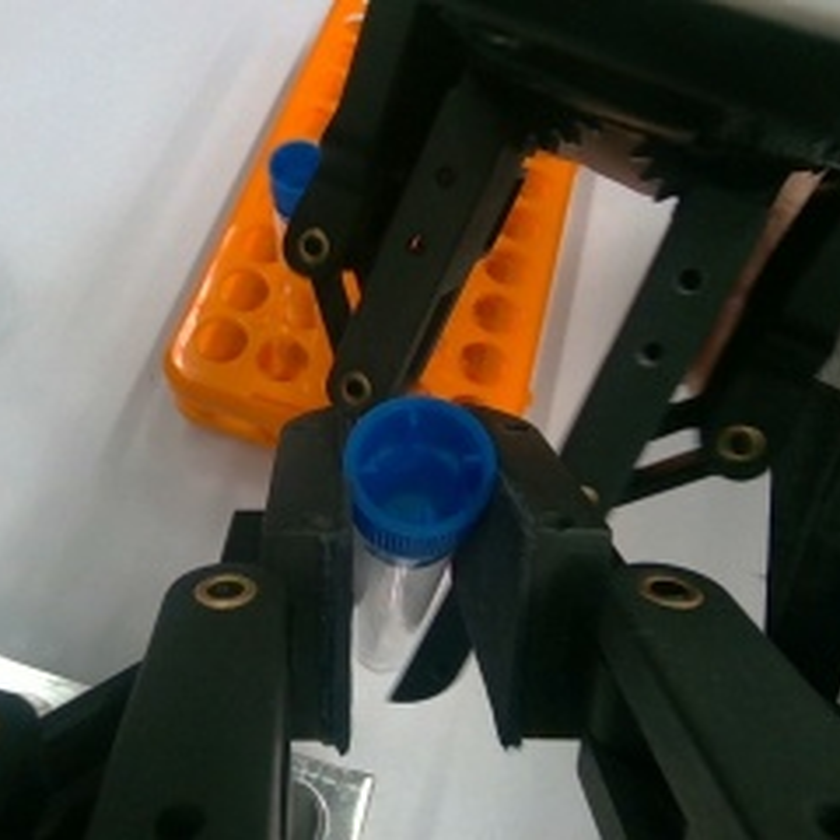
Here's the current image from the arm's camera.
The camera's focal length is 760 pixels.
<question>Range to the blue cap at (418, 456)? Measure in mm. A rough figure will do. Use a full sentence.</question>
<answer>The z-distance from the camera to the blue cap at (418, 456) is 95 mm.</answer>
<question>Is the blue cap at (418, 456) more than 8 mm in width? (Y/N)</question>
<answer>Y.</answer>
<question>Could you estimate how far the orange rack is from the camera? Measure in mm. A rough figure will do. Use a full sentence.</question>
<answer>The camera sees the orange rack at a depth of 262 mm.</answer>
